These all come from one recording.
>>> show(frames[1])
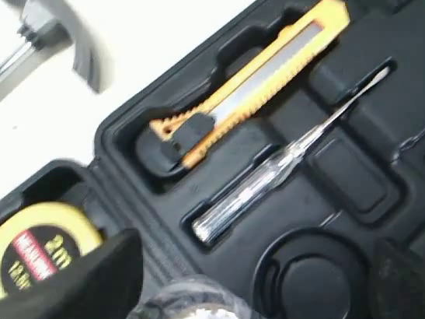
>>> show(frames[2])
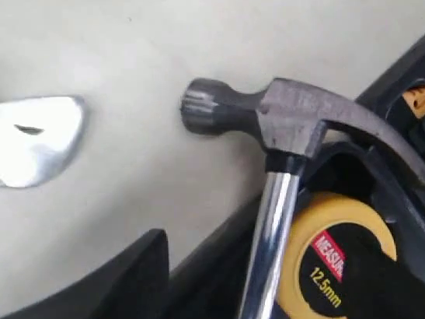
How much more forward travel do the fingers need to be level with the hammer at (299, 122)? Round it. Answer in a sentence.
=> The forward offset of the hammer at (299, 122) from the gripper's fingertips along the approach axis is 1 inch.
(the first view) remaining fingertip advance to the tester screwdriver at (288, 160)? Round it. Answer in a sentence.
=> The approach-axis offset between the TCP and the tester screwdriver at (288, 160) is 4 inches.
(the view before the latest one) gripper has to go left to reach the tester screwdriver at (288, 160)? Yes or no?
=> no
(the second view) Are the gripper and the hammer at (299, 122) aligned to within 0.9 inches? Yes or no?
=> no
